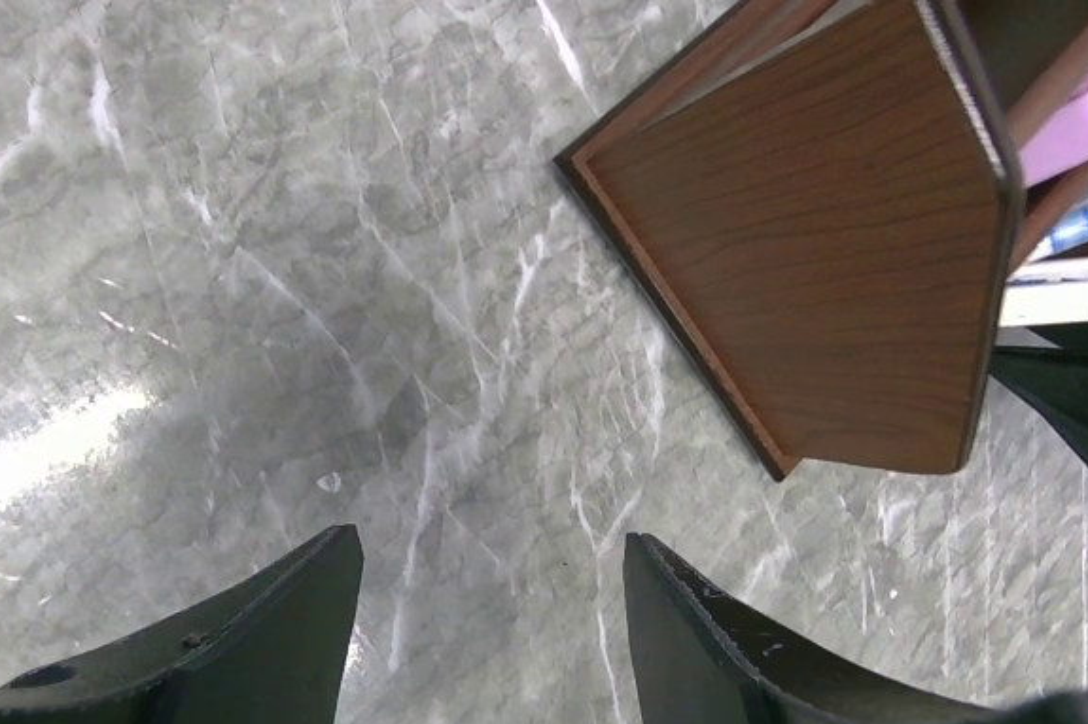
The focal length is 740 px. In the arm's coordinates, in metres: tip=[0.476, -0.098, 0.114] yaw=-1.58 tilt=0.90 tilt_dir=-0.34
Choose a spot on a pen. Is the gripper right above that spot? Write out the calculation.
Pen: at (1083, 301)
Spot straight below the gripper: (386, 498)
Error right in the image ≈ 0.202 m
Error up in the image ≈ 0.067 m
Image right, in the arm's axes = (cos(yaw), sin(yaw)) = (cos(-1.58), sin(-1.58)) = (-0.009, -1.000)
Image up, in the arm's axes = (-sin(yaw), cos(yaw)) = (1.000, -0.009)
Move = error right * image right + error up * image up = 0.202 * (-0.009, -1.000) + 0.067 * (1.000, -0.009) = (0.065, -0.203) m
New position = tip + move = (0.476, -0.098) + (0.065, -0.203) = (0.541, -0.301) m
Distance to move = sqrt(0.065^2 + (-0.203)^2) = 0.213 m
Lined up (within 0.02 m)? 0.213 >= 0.02, so no
